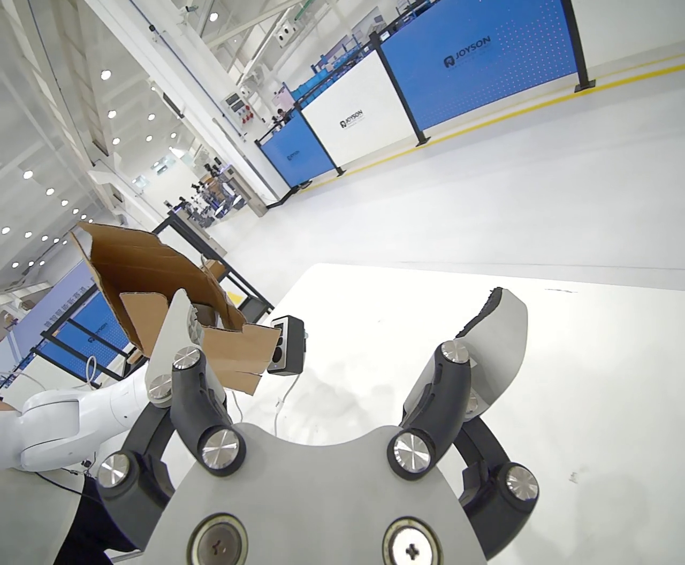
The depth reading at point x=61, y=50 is 9 feet.
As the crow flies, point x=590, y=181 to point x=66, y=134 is 20 feet.
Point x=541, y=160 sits 5 feet from the camera.
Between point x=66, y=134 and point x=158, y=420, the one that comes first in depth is point x=158, y=420.
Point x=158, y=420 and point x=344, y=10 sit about 15 feet from each other.
